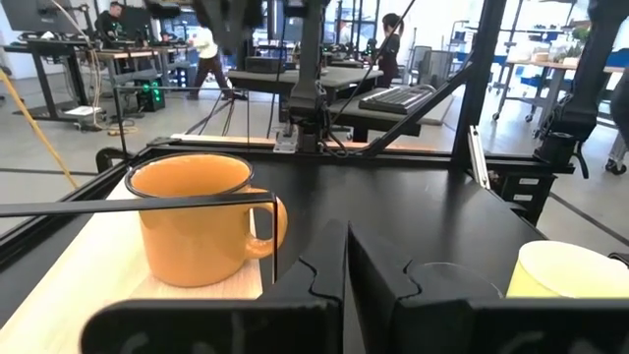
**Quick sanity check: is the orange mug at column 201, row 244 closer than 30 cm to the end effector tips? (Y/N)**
Y

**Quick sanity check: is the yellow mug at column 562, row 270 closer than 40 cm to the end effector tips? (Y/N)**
Y

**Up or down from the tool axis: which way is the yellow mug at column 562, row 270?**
down

